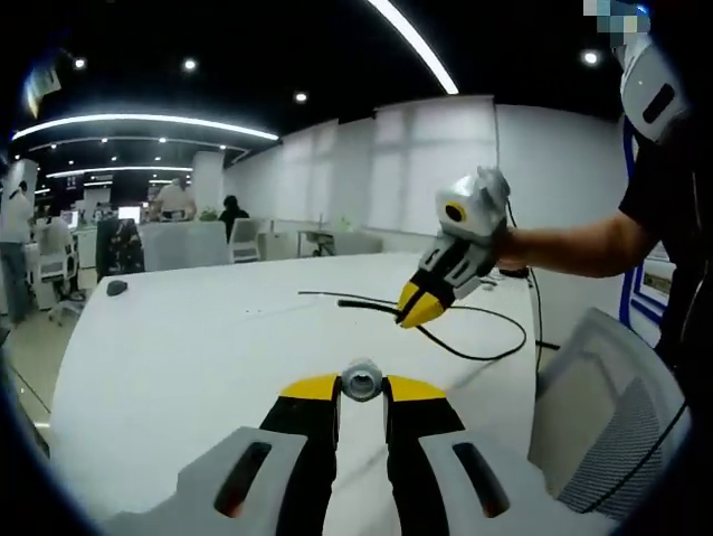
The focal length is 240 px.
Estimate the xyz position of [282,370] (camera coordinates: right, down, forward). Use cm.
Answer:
(-12.0, 16.4, 34.1)

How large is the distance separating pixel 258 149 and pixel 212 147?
4.284 ft

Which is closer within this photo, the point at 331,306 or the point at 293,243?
the point at 331,306

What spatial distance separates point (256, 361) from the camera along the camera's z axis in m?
0.35

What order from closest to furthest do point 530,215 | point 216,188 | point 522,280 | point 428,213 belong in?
1. point 522,280
2. point 530,215
3. point 428,213
4. point 216,188

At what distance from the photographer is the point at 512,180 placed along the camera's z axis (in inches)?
77.77

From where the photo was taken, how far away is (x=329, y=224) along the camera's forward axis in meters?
3.70

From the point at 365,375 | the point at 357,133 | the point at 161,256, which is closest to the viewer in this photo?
the point at 365,375

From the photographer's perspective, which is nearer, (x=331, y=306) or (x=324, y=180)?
(x=331, y=306)

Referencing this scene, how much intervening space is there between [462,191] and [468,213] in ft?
0.08

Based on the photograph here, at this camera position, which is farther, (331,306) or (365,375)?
(331,306)

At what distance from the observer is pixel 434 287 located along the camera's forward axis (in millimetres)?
247

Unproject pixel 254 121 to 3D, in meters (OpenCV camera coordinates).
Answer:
(-2.041, -2.908, 3.737)

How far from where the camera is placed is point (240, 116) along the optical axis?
3.46 meters

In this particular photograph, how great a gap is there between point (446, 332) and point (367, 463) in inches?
16.09

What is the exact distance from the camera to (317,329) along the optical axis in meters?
0.51

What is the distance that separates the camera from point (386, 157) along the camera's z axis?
9.671ft

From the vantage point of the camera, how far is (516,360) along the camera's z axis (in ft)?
1.26

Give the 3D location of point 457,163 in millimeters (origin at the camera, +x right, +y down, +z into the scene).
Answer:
(1154, -1196, 2357)

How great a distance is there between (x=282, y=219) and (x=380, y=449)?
455.7 cm

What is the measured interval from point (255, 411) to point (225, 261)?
110.7 cm

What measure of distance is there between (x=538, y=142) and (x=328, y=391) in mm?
2848

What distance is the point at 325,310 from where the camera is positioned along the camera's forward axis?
2.065 ft
